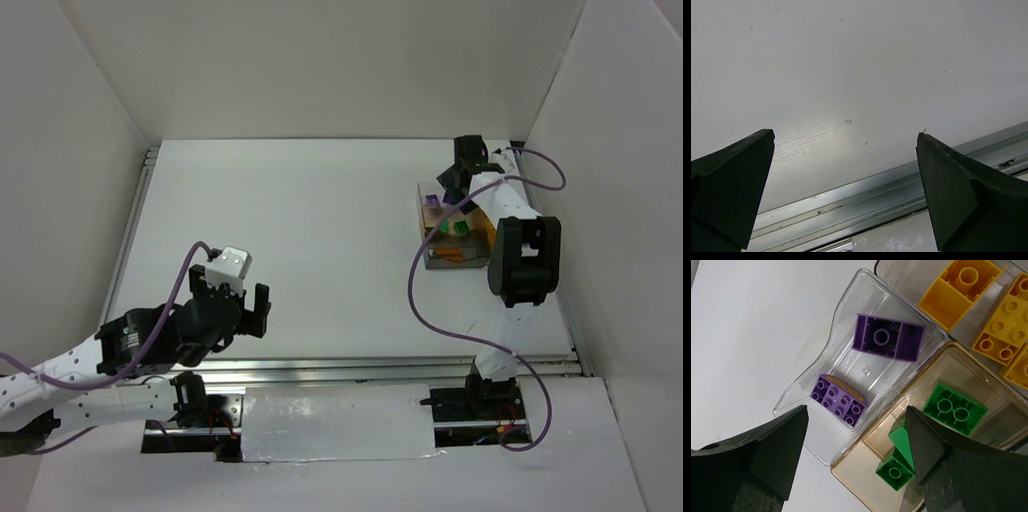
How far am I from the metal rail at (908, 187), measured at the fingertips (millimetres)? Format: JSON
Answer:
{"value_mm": 257}
